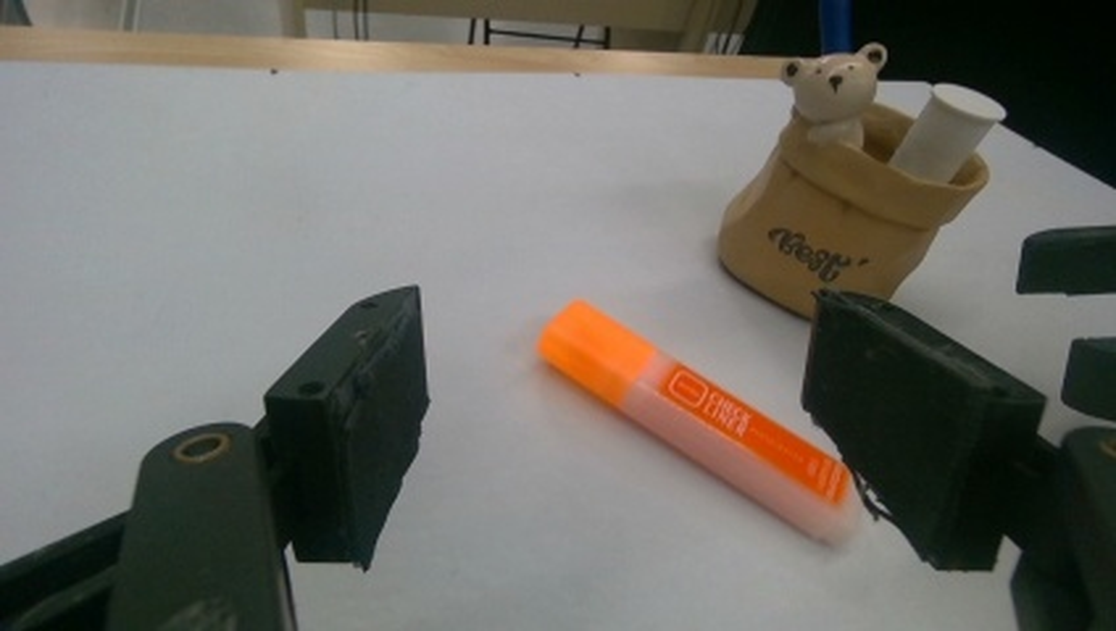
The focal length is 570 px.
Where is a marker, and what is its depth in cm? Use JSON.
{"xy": [698, 419], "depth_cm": 18.3}
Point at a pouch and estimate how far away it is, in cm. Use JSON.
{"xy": [843, 224], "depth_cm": 22.3}
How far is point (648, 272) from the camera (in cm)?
26.2
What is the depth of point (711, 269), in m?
0.274
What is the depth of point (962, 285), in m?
0.309
